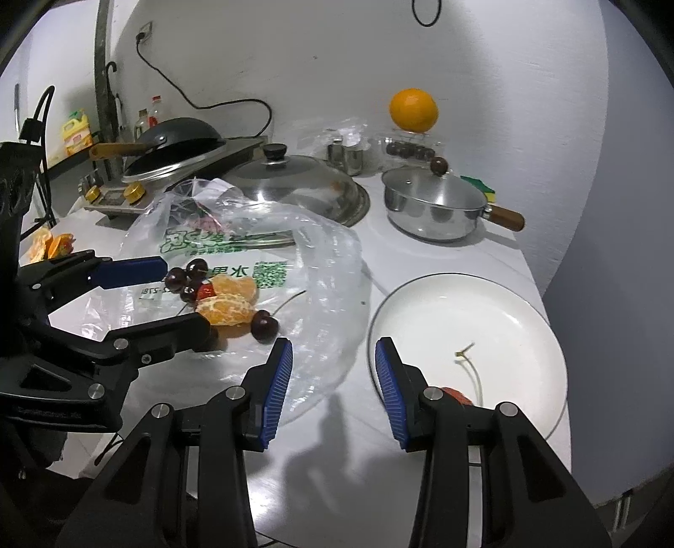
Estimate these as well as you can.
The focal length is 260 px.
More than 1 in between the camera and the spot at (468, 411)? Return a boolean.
true

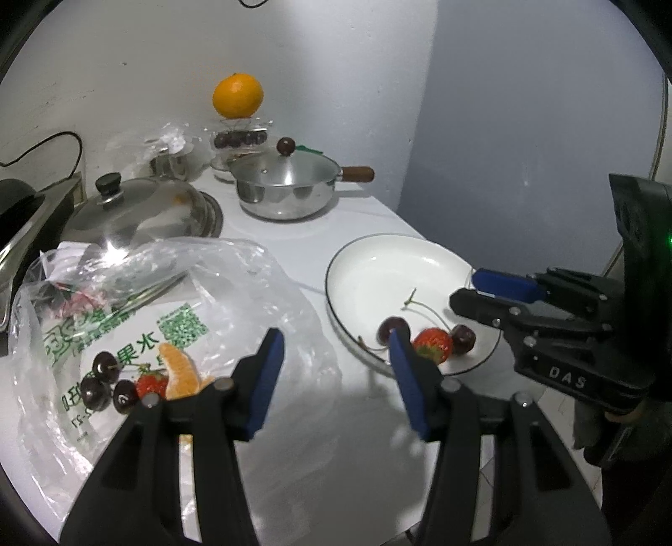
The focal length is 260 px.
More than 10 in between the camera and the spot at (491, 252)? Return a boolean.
true

